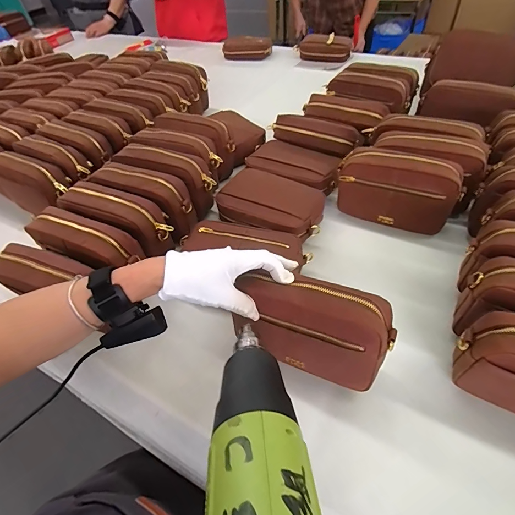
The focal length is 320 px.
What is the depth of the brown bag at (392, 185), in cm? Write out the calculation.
Endpoints: (337, 177), (459, 200)
Actual span ≈ 22.2 cm
Span in pixels = √((459 - 337)² + (200 - 177)²) = 124 px
Distance = focal length × actual span / span in pixels = 320 × 22.2 / 124 = 57.3 cm
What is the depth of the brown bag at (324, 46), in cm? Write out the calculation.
Endpoints: (298, 48), (351, 48)
Actual span ≈ 20.8 cm
Span in pixels = 351 - 298 = 53 px
Distance = focal length × actual span / span in pixels = 320 × 20.8 / 53 = 125.6 cm
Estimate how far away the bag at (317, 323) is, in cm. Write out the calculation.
Endpoints: (237, 288), (397, 333)
Actual span ≈ 20.1 cm
Span in pixels = √((397 - 237)² + (333 - 288)²) = 166 px
Distance = focal length × actual span / span in pixels = 320 × 20.1 / 166 = 38.7 cm
